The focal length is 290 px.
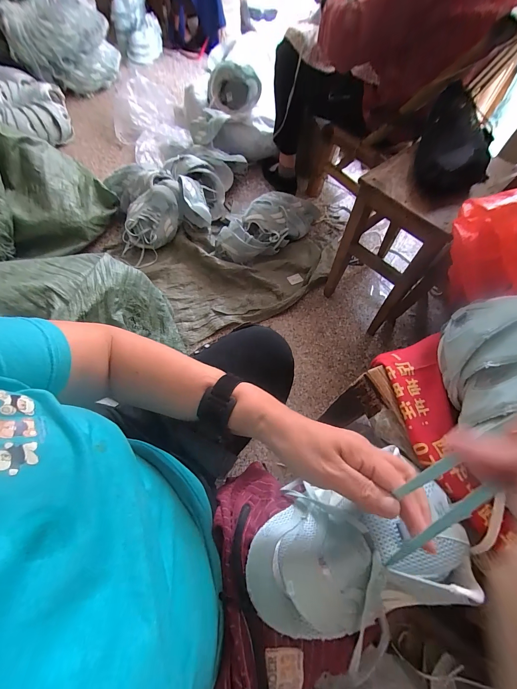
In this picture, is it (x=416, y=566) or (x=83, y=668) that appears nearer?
(x=83, y=668)

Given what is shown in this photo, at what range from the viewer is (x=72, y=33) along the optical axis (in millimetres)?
1488

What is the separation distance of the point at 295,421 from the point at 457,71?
844 millimetres

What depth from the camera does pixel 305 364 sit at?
91.1 cm

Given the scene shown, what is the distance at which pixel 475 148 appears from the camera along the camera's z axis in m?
0.589

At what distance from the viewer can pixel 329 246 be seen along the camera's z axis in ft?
3.593

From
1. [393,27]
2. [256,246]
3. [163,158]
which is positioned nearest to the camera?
[393,27]

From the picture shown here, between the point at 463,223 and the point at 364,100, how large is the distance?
29.33 inches

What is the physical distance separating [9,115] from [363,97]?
1.468 metres

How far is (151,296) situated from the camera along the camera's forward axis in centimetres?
93.4

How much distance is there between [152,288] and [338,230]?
73.2 centimetres

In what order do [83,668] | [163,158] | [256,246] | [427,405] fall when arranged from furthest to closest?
[163,158] → [256,246] → [427,405] → [83,668]

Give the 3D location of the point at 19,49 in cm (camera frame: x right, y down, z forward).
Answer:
(-113.0, -139.1, 138.5)

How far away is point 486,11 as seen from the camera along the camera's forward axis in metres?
0.587

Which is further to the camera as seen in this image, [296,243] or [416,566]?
[296,243]

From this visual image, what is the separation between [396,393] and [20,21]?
2.276 m

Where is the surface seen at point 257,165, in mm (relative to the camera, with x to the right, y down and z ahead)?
(-4, -791, 1294)

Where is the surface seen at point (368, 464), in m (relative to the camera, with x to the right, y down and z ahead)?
(0.092, 0.100, 0.246)

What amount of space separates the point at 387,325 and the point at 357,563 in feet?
2.662

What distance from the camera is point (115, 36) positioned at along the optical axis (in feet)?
6.150

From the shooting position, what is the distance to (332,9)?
26.09 inches

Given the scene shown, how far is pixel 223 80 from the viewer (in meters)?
1.229

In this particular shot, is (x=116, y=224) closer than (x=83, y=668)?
No
